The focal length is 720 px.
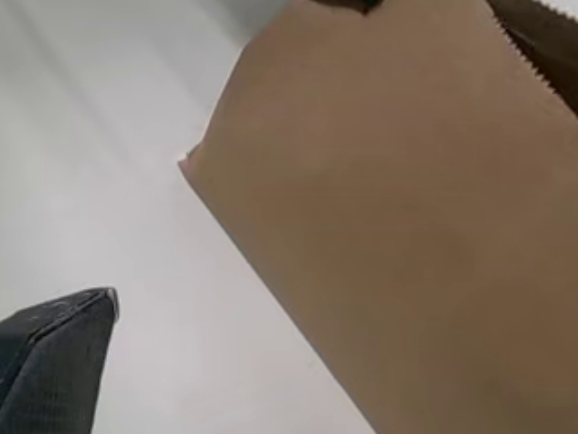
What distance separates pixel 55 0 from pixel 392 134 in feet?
0.723

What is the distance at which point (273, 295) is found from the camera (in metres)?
0.286

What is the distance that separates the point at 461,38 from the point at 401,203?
0.054m

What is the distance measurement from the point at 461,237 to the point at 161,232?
0.139 metres

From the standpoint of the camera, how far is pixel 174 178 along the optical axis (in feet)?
1.028

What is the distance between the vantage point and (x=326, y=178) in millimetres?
249

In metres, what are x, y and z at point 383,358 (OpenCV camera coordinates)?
(0.033, 0.049, 0.248)

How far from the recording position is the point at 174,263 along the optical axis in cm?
29.1

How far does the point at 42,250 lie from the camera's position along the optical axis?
0.952ft

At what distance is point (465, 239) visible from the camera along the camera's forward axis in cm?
20.3

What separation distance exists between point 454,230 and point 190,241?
0.418 ft

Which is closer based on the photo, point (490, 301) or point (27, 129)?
point (490, 301)

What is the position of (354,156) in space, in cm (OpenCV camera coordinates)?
(2.2, -2.0, 23.5)

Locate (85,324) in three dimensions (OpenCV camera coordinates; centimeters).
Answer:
(-2.6, 1.4, 9.0)

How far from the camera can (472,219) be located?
199mm

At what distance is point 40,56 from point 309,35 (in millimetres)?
160

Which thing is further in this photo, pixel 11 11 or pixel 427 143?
pixel 11 11

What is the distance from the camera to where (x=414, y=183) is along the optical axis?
0.215 meters

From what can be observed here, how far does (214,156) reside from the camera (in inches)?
11.68

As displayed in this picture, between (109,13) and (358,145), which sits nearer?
(358,145)

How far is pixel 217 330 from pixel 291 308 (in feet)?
0.098
